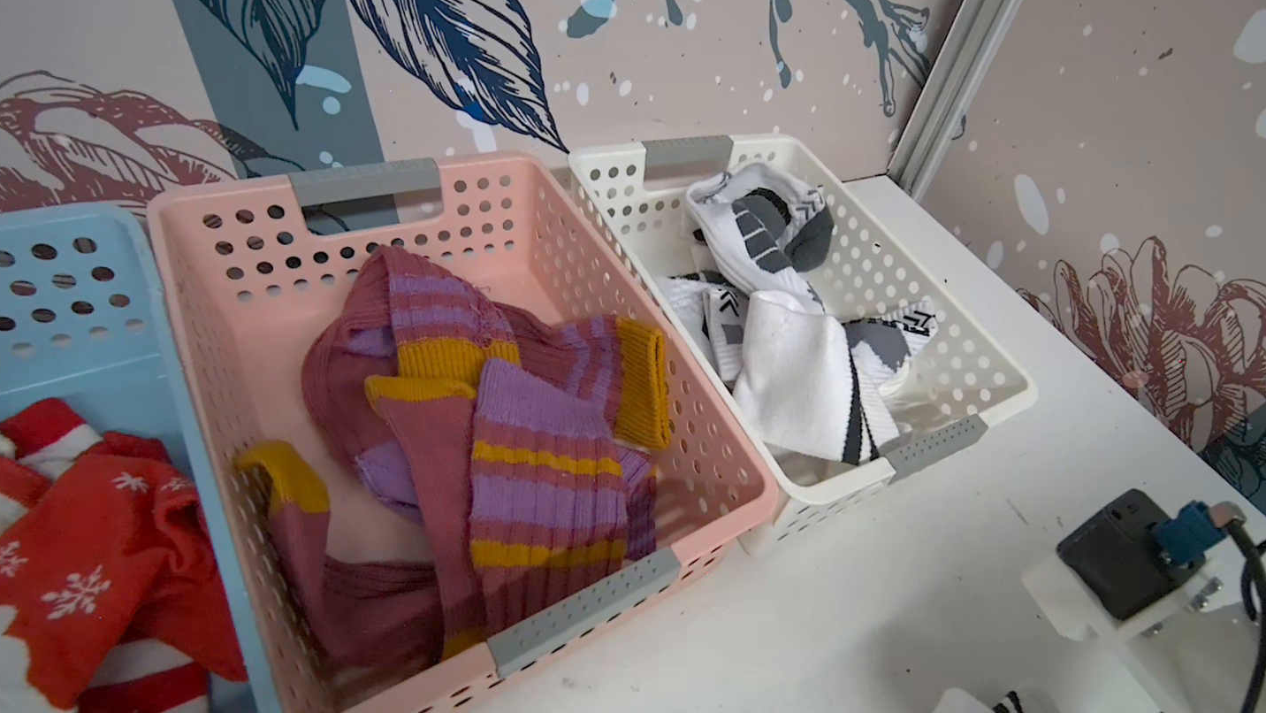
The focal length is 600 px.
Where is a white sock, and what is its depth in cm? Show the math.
Pixel: (818, 412)
Endpoints: (751, 299), (847, 463)
Size in pixels = sqrt((847 - 751)**2 + (463 - 299)**2) = 190 px
Actual size ~ 10.0 cm
Distance = focal length * actual size / size in pixels = 600 * 10.0 / 190 = 31.6 cm
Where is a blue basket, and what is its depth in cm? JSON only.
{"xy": [64, 331], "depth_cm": 30.8}
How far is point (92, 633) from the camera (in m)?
0.209
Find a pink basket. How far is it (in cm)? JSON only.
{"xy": [258, 276], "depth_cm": 35.3}
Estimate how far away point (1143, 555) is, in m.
0.199
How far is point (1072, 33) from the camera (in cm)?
56.6
